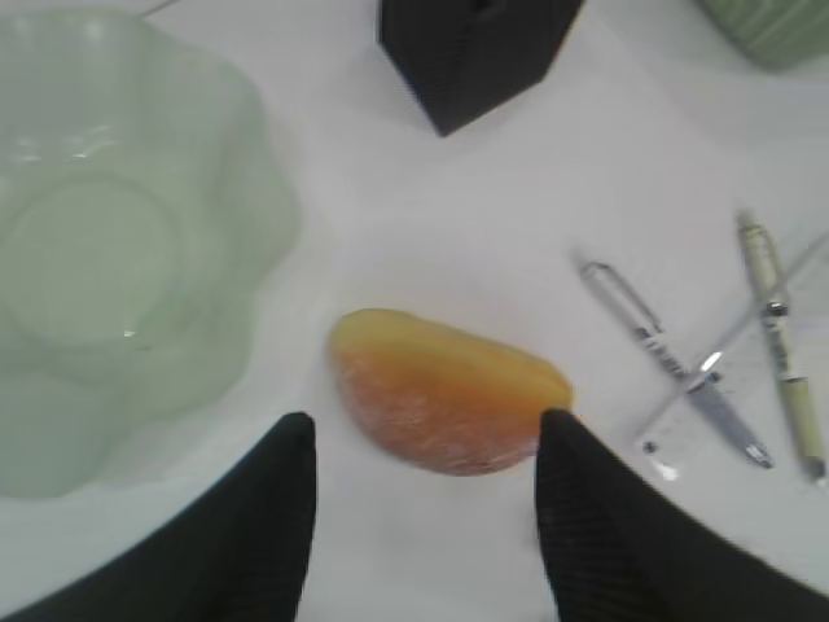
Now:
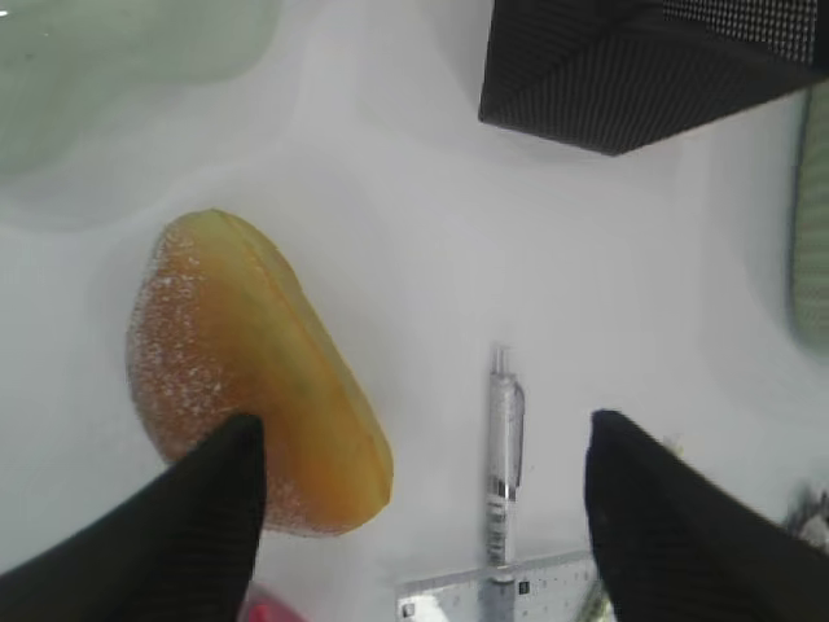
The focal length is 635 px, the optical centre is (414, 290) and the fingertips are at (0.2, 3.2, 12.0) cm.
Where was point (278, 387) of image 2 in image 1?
[452, 375]
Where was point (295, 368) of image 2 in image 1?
[453, 358]
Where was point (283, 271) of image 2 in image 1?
[402, 317]
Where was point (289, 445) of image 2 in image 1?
[484, 399]
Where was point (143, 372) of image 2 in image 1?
[378, 424]
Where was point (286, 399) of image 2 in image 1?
[462, 378]
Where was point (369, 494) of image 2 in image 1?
[554, 392]
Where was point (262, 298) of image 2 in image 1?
[404, 338]
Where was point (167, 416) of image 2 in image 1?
[409, 435]
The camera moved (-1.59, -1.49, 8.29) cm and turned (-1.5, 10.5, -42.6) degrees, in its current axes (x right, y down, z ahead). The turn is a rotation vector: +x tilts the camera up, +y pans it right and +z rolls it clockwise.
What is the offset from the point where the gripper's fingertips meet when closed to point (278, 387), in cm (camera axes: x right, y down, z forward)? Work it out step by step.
Match in image 1: (452, 375)
Lens distortion: small
With the camera's turn undone = (452, 375) rotated by (1.5, -10.5, 42.6) degrees = (283, 322)
Parallax in y = 322 - 387 = -65 px
Pixels from centre = 322 - 290 = 32 px
Depth = (focal length · move down - pixels from centre · move ahead) / parallax = (635 · (-1.49) - 32 · 8.29) / (-65) = (-946.15 - 265.28) / (-65) = -1211.43 / (-65) = 18.6 cm
Right of the camera = (x - centre x) · depth / focal length = (278 - 414) · 18.6 / 635 = -4.0 cm
Down from the camera = (y - centre y) · depth / focal length = (387 - 290) · 18.6 / 635 = 2.8 cm
From the fingertips = (right, down, depth) - fingertips = (-4.0, 2.8, 18.6) - (0.2, 3.2, 12.0) = (-4.2, -0.4, 6.6) cm
Is that point where the fingertips would close? no
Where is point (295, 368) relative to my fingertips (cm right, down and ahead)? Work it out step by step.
Match in image 1: (453, 358)
Lens distortion: small
With the camera's turn undone = (453, 358) rotated by (1.5, -10.5, 42.6) degrees = (296, 310)
Parallax in y = 310 - 368 = -58 px
Pixels from centre = 310 - 290 = 20 px
Depth = (focal length · move down - pixels from centre · move ahead) / parallax = (635 · (-1.49) - 20 · 8.29) / (-58) = (-946.15 - 165.8) / (-58) = -1111.95 / (-58) = 19.2 cm
Right of the camera = (x - centre x) · depth / focal length = (295 - 414) · 19.2 / 635 = -3.6 cm
Down from the camera = (y - centre y) · depth / focal length = (368 - 290) · 19.2 / 635 = 2.4 cm
From the fingertips = (right, down, depth) - fingertips = (-3.6, 2.4, 19.2) - (0.2, 3.2, 12.0) = (-3.8, -0.8, 7.2) cm
Is that point where the fingertips would close? no
